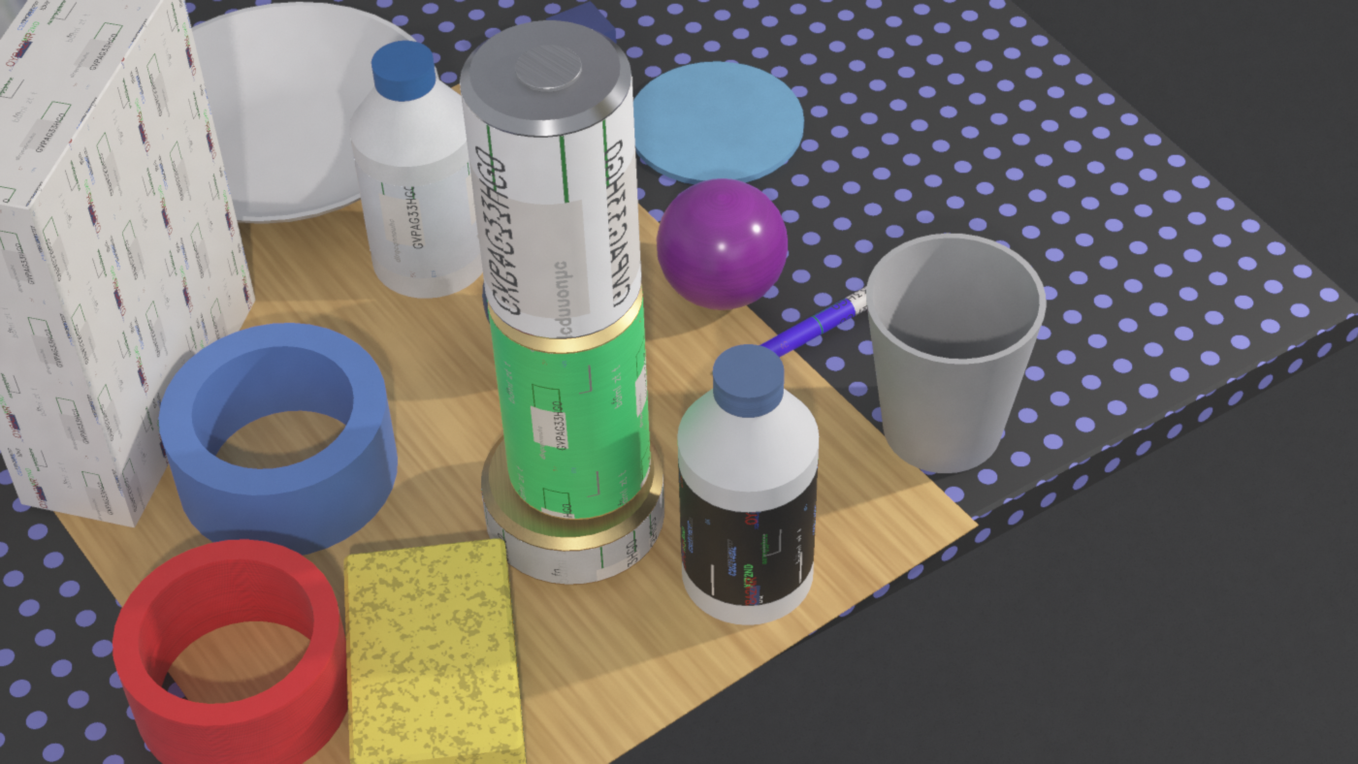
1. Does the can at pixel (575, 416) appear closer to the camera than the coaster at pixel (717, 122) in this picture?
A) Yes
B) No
A)
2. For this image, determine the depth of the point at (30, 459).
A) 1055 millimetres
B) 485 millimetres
A)
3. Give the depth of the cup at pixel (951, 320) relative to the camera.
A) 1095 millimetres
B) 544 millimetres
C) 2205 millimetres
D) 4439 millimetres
A)
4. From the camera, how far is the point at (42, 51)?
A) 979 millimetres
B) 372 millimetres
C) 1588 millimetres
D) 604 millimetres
A)
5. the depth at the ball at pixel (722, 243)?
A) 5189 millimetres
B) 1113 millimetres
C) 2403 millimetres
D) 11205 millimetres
B)
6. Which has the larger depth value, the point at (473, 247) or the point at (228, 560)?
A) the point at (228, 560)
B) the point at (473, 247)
B)
